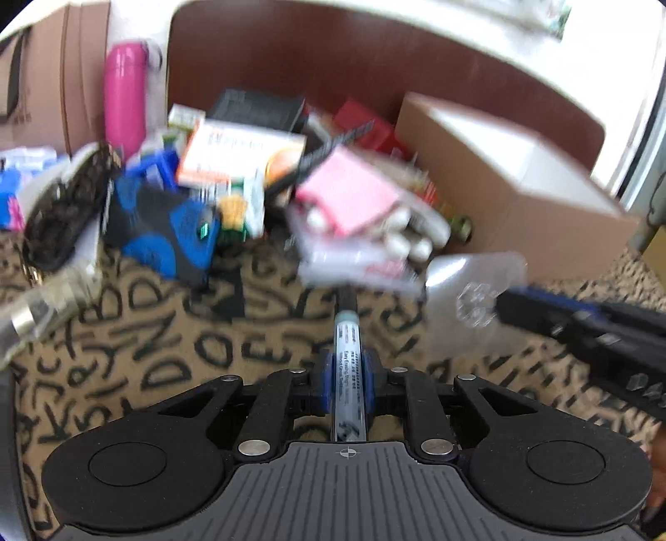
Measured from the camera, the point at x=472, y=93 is 40.7 centimeters away.
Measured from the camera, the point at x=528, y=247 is 26.6 centimeters away.
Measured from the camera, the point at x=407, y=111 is 37.8 centimeters away.
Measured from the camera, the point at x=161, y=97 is 33.6 centimeters away.
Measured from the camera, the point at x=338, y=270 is 23.5 centimeters away.
